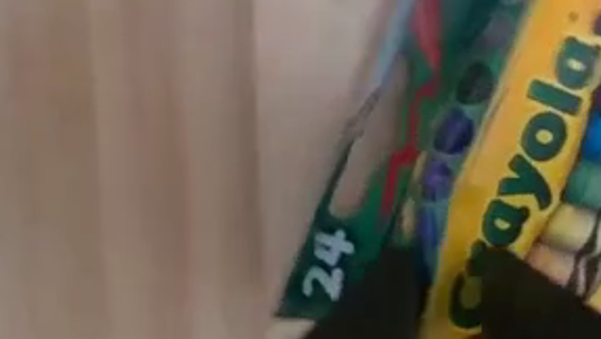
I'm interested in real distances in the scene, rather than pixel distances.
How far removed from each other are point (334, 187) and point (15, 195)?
0.159 ft

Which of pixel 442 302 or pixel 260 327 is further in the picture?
pixel 260 327

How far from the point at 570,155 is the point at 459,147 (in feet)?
0.052

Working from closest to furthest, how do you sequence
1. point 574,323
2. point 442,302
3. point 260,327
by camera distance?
point 574,323 → point 442,302 → point 260,327

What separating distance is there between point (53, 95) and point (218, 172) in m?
0.027

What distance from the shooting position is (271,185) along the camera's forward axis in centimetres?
11.3

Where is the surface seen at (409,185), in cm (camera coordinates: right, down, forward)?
(1.7, 0.2, 10.5)

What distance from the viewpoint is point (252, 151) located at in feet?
0.364

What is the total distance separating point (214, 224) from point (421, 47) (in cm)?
4.5

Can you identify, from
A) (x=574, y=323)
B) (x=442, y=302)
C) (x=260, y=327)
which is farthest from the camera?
(x=260, y=327)

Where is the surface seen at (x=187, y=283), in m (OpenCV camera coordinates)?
(-0.018, 0.019, 0.114)

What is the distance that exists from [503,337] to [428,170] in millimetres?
28

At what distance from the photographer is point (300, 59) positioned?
0.109 metres

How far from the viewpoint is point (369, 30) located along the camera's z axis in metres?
0.110

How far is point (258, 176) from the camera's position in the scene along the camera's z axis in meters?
0.112

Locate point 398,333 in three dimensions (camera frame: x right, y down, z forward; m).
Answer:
(0.011, 0.018, 0.076)

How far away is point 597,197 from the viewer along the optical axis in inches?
3.71

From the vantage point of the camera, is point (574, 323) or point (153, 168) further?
point (153, 168)

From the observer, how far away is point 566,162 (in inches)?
3.67

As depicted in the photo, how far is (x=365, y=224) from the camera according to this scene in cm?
11.4

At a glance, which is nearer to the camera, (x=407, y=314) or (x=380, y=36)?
(x=407, y=314)

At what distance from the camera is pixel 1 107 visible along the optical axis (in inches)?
4.10

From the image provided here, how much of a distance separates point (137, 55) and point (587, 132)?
0.221 feet
